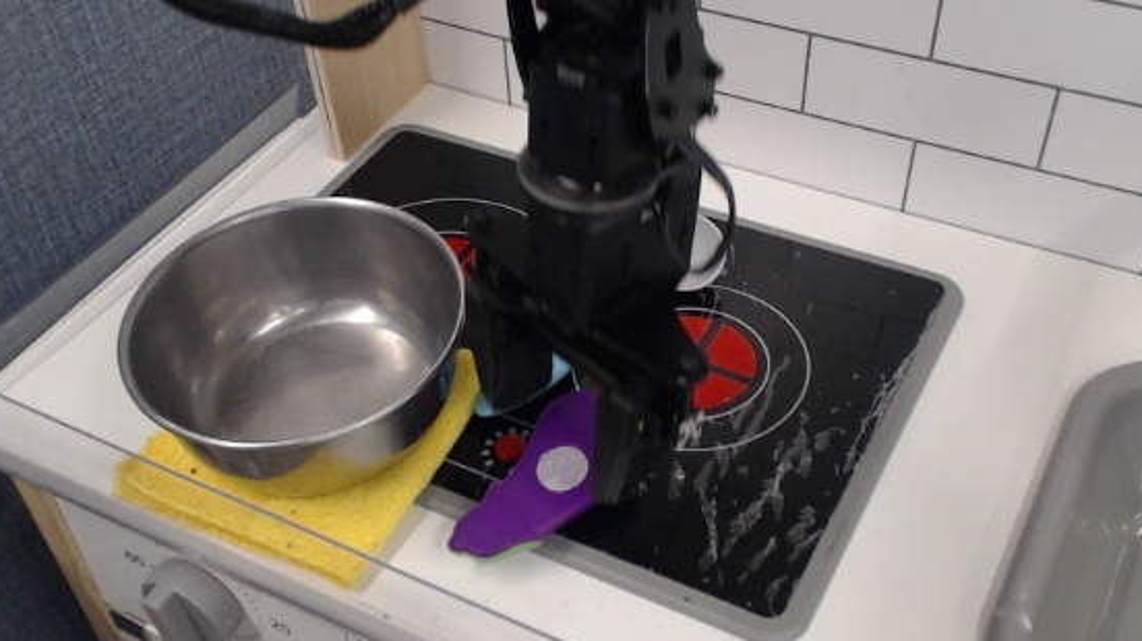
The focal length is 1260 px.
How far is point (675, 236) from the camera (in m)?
0.380
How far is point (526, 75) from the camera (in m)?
0.344
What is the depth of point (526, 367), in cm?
43.1
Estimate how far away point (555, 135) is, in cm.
34.0
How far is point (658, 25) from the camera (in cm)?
30.8
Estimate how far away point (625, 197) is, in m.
0.342
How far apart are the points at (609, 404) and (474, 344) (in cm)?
6.6
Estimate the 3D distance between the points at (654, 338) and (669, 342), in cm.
0.4
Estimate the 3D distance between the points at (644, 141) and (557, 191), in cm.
2.7
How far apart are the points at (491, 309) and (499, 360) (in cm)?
2.3
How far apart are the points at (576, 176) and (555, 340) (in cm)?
6.9
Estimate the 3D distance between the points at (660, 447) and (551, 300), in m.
0.063
